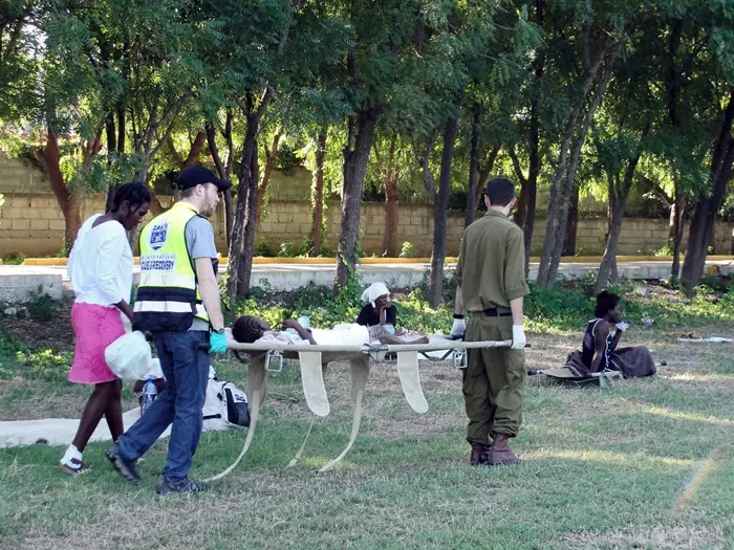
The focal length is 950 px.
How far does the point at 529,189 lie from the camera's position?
18203mm

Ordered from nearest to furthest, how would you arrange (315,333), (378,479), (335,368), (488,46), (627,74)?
1. (378,479)
2. (315,333)
3. (335,368)
4. (488,46)
5. (627,74)

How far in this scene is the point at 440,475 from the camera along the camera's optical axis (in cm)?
620

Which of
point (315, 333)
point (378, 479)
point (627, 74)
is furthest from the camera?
point (627, 74)

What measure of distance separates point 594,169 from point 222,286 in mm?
7229

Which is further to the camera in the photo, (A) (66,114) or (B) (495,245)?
(A) (66,114)

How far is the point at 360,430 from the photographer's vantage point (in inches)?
307

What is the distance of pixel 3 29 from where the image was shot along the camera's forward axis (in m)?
10.9

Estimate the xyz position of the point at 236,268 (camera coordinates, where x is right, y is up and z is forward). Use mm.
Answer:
(-1983, 96, 14430)

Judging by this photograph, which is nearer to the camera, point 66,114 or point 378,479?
point 378,479

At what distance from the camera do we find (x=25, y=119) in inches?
422

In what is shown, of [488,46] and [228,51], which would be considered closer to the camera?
[228,51]

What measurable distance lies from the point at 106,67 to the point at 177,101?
108 cm

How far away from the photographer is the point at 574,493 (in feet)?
18.5

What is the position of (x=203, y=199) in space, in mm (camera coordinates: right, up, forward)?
(-996, 461, 5801)

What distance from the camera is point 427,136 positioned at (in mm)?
15250

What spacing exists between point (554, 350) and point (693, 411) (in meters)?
4.33

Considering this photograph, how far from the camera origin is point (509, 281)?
651 cm

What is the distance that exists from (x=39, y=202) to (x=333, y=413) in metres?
19.0

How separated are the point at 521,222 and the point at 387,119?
1557 centimetres

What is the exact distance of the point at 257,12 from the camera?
11375 mm

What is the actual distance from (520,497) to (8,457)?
3373mm

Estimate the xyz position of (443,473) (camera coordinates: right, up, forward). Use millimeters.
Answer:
(501, -1306, 6262)
